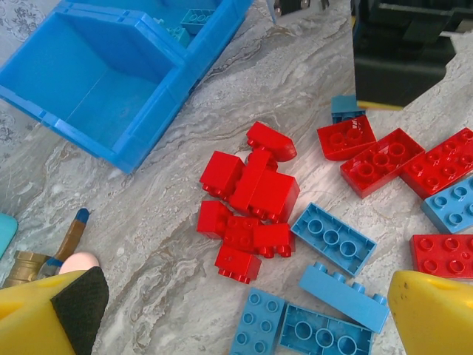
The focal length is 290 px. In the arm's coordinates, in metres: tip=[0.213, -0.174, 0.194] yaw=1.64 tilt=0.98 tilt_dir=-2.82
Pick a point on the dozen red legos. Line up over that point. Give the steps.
Dozen red legos: pixel (255, 188)
Going straight down, the gripper lands at: (317, 313)
Offset right in the picture ≈ -0.044 m
Offset up in the picture ≈ 0.108 m
Picture right, in the arm's axes = (cos(yaw), sin(yaw)) = (cos(1.64), sin(1.64)) = (-0.069, 0.998)
Picture up, in the arm's axes = (-sin(yaw), cos(yaw)) = (-0.998, -0.069)
Move = offset right * picture right + offset up * picture up = -0.044 * (-0.069, 0.998) + 0.108 * (-0.998, -0.069) = (-0.105, -0.051) m
New position = tip + move = (0.213, -0.174) + (-0.105, -0.051) = (0.108, -0.225) m
Length of the move = sqrt((-0.105)^2 + (-0.051)^2) = 0.117 m
Lined up before the move (within 0.02 m)? 0.117 >= 0.02, so no
